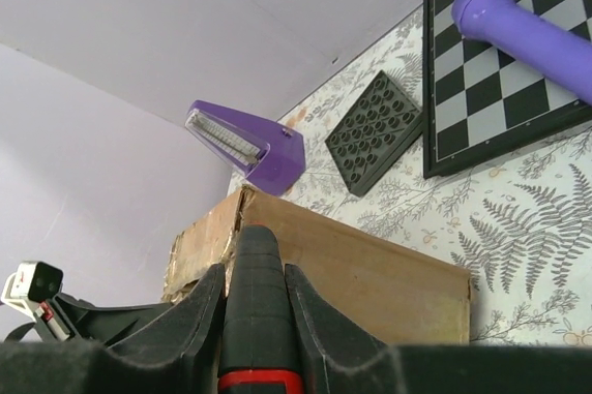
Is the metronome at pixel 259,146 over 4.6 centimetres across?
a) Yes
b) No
a
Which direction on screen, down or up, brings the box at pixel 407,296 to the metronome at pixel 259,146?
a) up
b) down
a
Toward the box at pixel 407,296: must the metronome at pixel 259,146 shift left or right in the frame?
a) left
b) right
b
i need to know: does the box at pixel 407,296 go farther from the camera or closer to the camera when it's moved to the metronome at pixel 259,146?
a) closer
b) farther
b
